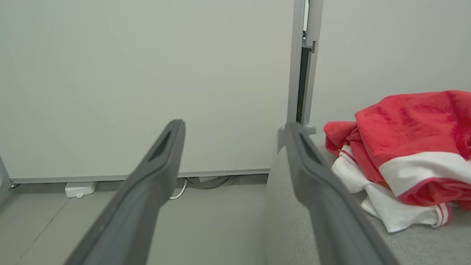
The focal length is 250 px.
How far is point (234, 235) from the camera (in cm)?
72.0
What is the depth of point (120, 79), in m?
0.73
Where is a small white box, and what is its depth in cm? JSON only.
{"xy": [78, 189], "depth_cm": 87.4}
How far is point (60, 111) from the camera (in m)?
0.76
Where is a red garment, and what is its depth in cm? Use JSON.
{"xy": [439, 146], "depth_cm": 25.9}
